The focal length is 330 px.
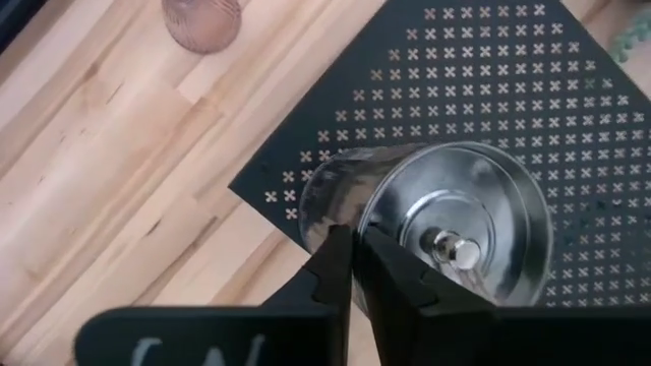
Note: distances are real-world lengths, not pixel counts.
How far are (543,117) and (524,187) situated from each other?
108mm

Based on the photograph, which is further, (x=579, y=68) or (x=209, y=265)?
(x=209, y=265)

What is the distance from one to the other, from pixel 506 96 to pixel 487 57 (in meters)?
0.027

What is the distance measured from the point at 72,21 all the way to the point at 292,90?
0.209 m

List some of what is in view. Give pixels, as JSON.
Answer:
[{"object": "silvery glass holder", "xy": [448, 229]}]

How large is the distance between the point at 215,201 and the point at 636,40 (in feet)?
1.509

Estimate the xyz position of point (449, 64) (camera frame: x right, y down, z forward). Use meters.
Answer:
(0.074, -0.074, 0.200)

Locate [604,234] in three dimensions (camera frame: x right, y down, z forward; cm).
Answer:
(18.8, 3.3, 22.2)

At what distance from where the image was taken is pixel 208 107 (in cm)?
32.0

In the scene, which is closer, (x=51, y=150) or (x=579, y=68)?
(x=579, y=68)

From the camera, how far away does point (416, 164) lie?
11.6cm

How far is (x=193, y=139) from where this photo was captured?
32.2cm

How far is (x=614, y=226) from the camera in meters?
0.222

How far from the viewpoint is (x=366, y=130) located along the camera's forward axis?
20.0 cm

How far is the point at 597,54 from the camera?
0.676ft

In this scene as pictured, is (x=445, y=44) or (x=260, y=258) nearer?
(x=445, y=44)

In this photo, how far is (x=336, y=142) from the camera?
0.652 ft

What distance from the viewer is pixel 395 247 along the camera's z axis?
0.088 metres
